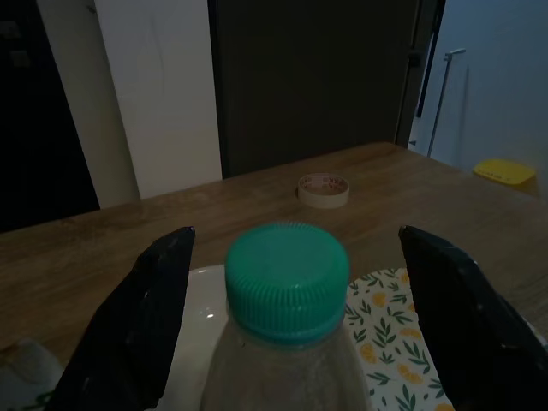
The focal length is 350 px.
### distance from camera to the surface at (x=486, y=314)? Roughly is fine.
approx. 0.07 meters

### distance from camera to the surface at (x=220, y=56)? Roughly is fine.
approx. 0.58 meters

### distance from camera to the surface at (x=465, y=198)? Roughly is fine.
approx. 0.56 meters

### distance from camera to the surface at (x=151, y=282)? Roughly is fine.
approx. 0.08 meters

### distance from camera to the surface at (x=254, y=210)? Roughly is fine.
approx. 0.54 meters

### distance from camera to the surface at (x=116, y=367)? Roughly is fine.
approx. 0.06 meters

